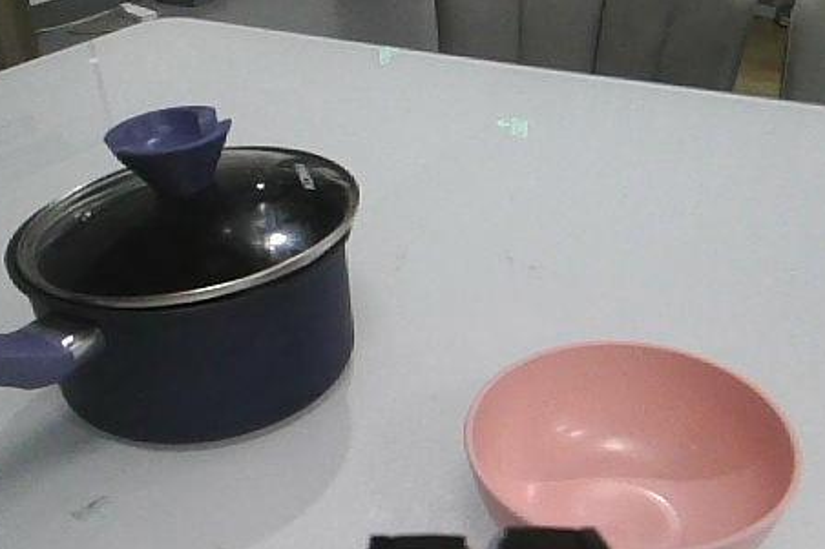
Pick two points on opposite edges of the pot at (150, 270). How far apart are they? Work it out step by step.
True size ≈ 15.9 cm
Opposite edges: (111, 432), (141, 116)
Apparent size = √((141 - 111)² + (432 - 116)²) = 317 px
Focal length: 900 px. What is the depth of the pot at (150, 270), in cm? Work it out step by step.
Distance = focal length × true size / apparent size = 900 × 15.9 / 317 = 45.1 cm
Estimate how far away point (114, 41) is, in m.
1.05
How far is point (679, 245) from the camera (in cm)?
62.6
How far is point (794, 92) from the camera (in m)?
1.14
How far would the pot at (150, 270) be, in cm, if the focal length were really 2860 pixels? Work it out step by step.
Distance = focal length × true size / apparent size = 2860 × 15.9 / 317 = 143.5 cm
